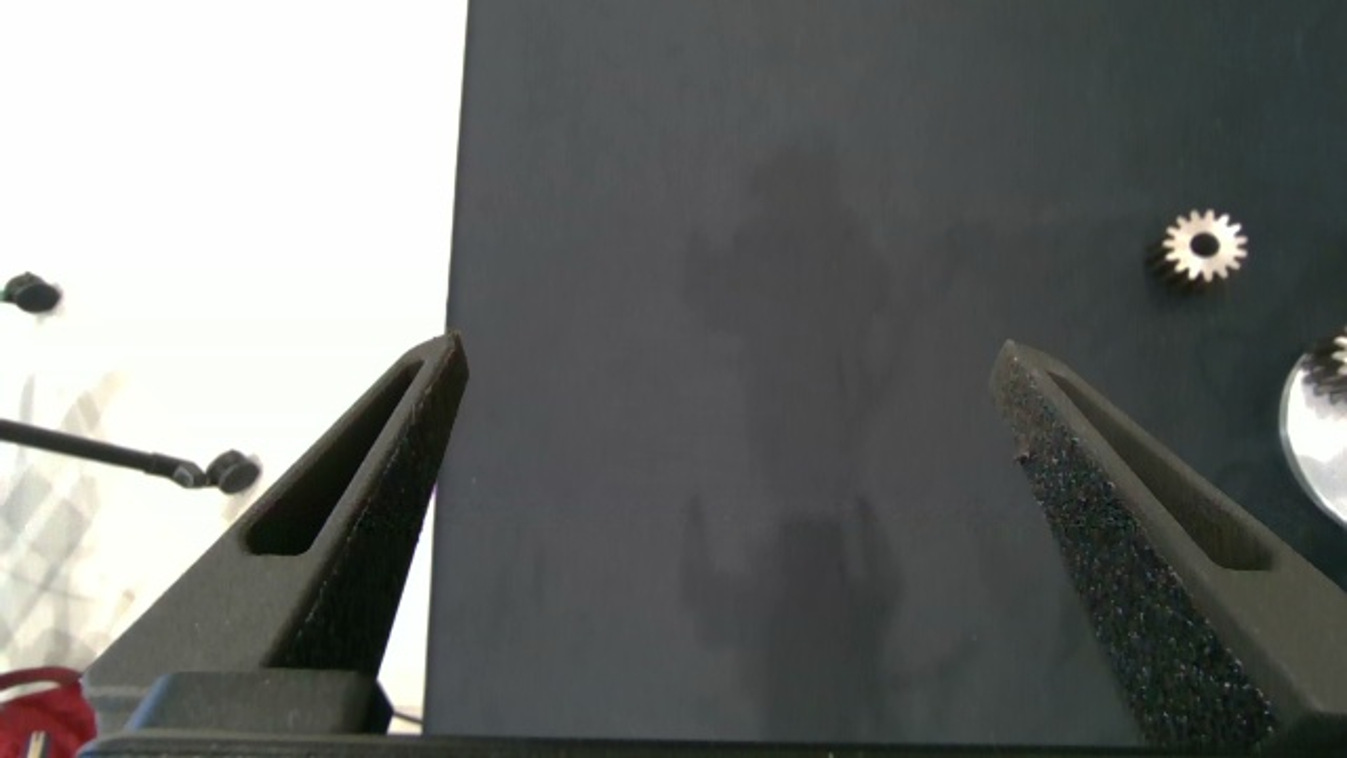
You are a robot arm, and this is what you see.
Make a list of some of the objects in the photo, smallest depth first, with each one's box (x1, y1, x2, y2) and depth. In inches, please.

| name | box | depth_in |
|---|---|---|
| small metal gear | [1307, 328, 1347, 402] | 14.7 |
| round silver metal part | [1280, 358, 1347, 526] | 15.0 |
| small metal gear | [1153, 211, 1248, 284] | 15.6 |

